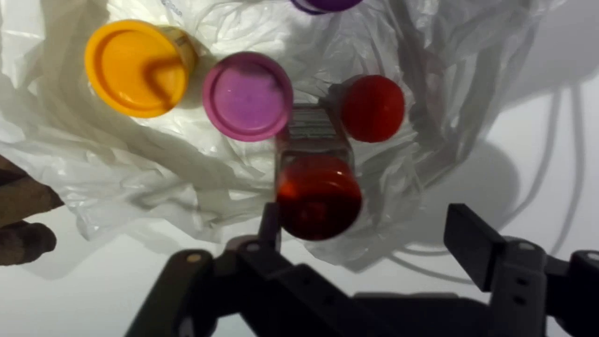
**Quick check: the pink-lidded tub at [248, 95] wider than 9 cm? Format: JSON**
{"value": false}

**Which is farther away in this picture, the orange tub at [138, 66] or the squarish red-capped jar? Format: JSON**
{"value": "orange tub"}

